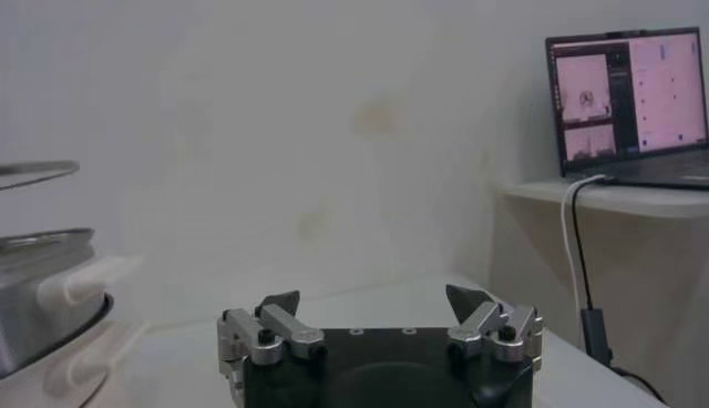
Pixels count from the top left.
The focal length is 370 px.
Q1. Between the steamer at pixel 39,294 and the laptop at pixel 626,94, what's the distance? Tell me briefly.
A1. Around 36.5 inches.

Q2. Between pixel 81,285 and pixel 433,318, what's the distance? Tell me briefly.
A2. Around 17.8 inches.

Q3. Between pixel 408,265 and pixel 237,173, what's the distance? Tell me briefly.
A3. Around 14.7 inches.

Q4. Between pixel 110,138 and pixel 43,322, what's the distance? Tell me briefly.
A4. Around 16.7 inches.

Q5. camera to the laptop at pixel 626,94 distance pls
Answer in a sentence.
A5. I'd estimate 27.8 inches.

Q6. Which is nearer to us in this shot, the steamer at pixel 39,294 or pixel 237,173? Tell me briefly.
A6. Looks like the steamer at pixel 39,294.

